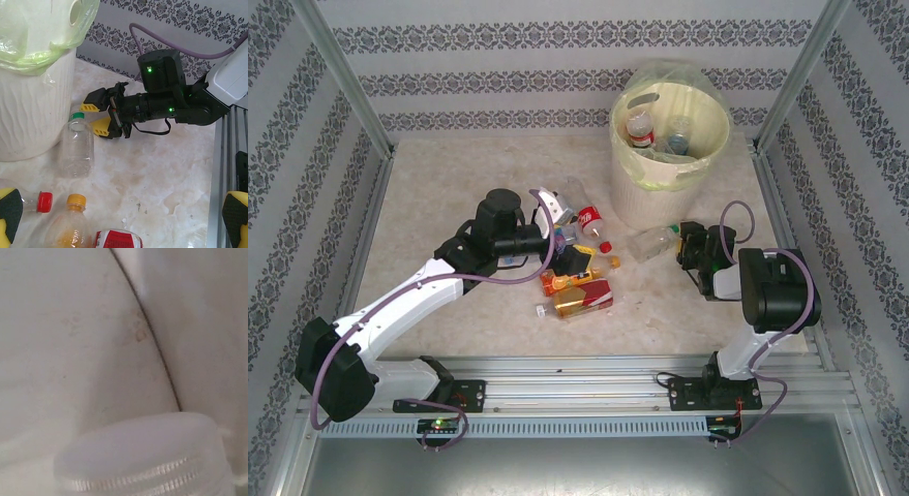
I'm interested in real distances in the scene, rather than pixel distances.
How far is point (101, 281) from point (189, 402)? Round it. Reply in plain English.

Between point (101, 281) and point (189, 402), the distance is 5 cm.

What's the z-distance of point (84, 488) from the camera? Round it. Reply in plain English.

The z-distance from the camera to point (84, 488) is 9 cm.

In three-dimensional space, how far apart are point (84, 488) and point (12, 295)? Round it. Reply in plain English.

The distance from point (84, 488) to point (12, 295) is 6 cm.

